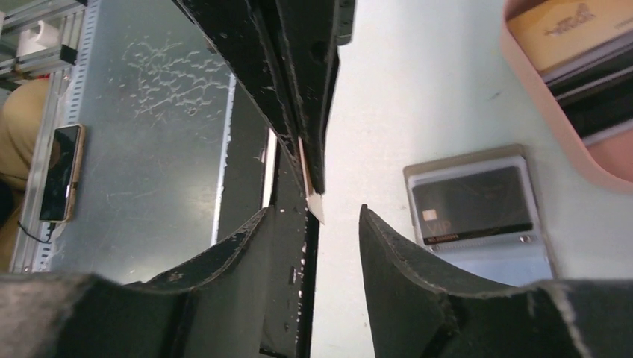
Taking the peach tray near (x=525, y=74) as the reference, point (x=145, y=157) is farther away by 0.207 meters.
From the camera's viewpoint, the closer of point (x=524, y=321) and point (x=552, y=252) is point (x=524, y=321).
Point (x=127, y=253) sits 0.451 meters from the camera.
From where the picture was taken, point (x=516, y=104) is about 0.287 meters away.
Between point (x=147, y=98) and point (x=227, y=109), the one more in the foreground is point (x=227, y=109).
